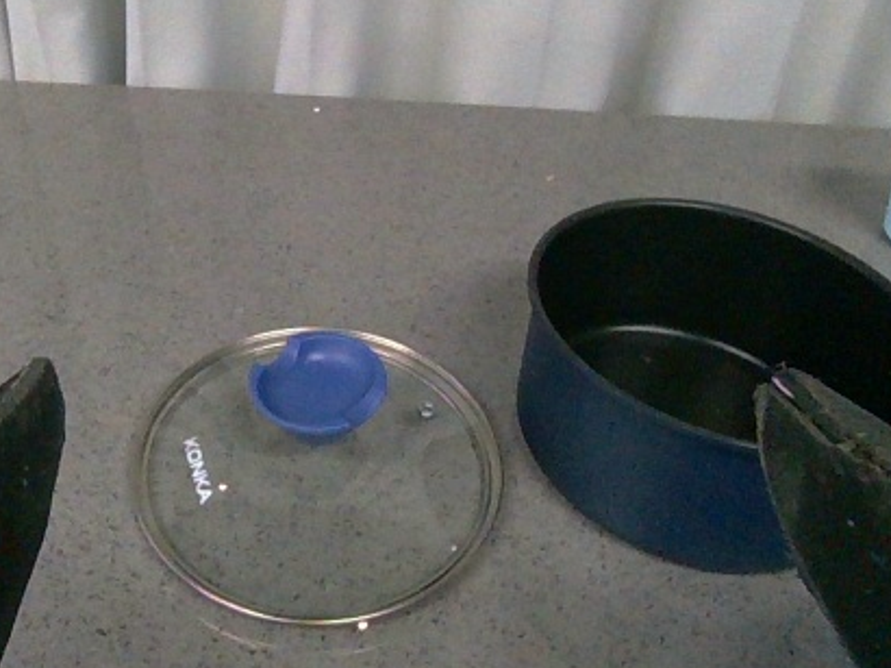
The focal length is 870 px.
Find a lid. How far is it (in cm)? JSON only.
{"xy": [320, 471], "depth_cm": 39.9}
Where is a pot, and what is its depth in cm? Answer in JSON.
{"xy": [668, 303], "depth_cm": 47.2}
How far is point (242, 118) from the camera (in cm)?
72.2
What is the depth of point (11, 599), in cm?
8.9
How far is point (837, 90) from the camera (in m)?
0.747
